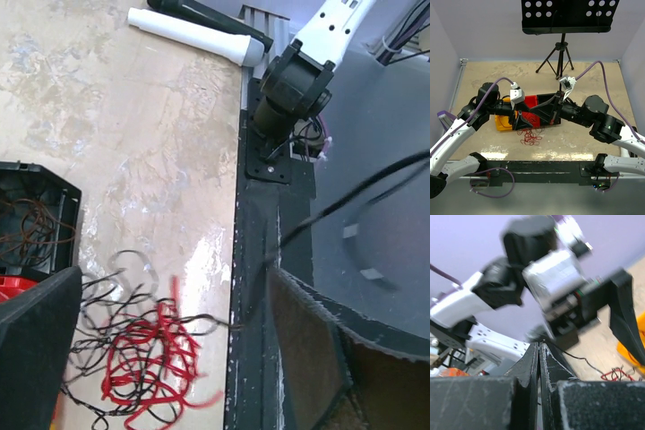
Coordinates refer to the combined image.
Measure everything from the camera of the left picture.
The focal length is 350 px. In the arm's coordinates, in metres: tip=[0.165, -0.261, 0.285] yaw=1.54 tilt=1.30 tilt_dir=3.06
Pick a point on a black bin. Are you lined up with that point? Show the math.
Black bin: pixel (66, 223)
Where the gripper would land if lowered straight down: (135, 346)
Gap right in the image ≈ -0.087 m
Gap up in the image ≈ 0.121 m
Image right, in the arm's axes = (cos(yaw), sin(yaw)) = (cos(1.54), sin(1.54)) = (0.031, 1.000)
Image up, in the arm's axes = (-sin(yaw), cos(yaw)) = (-1.000, 0.031)
Move = gap right × image right + gap up × image up = -0.087 × (0.031, 1.000) + 0.121 × (-1.000, 0.031) = (-0.124, -0.083) m
New position = tip + move = (0.165, -0.261) + (-0.124, -0.083) = (0.041, -0.344) m
Distance to move = √((-0.124)² + (-0.083)²) = 0.149 m
Lined up (within 0.02 m)? 0.149 ≥ 0.02, so no
